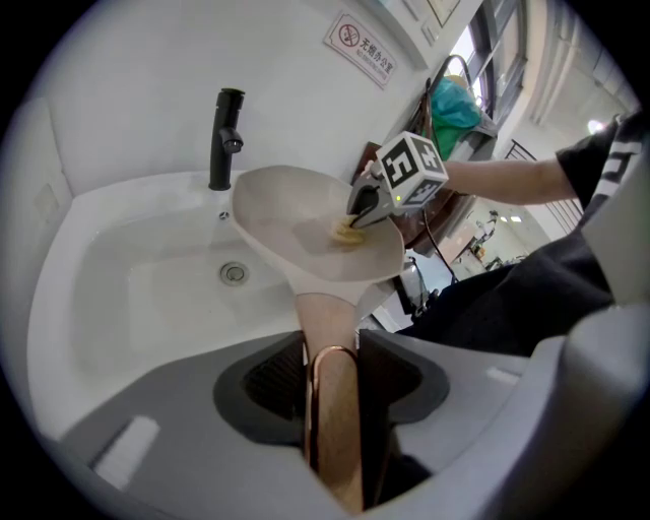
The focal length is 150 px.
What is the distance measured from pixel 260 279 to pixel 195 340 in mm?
174

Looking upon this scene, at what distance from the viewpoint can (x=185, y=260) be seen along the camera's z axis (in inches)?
10.37

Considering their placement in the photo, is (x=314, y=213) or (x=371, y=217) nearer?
(x=371, y=217)

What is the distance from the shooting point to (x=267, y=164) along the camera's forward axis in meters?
0.36

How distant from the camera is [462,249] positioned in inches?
95.02

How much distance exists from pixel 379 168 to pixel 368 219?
9.9 centimetres

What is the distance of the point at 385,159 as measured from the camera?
19.2cm

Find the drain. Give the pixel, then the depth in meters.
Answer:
[236,271], 0.310 meters

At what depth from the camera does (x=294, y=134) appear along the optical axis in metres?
0.34

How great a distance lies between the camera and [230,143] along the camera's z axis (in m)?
0.15

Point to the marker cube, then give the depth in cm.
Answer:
(411, 170), 16.0 cm

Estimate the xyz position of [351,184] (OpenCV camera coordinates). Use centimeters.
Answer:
(9.9, -30.5, 58.6)

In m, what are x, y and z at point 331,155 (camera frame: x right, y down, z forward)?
(0.013, -0.343, 0.453)

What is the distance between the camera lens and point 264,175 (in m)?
0.26

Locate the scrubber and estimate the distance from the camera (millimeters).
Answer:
(347, 233), 310 millimeters

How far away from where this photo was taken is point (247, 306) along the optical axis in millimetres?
272

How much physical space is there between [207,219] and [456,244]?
139.39 inches

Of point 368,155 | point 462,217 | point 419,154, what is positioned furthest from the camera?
point 462,217

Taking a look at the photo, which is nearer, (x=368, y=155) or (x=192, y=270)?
(x=192, y=270)

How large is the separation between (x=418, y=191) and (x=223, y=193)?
343mm
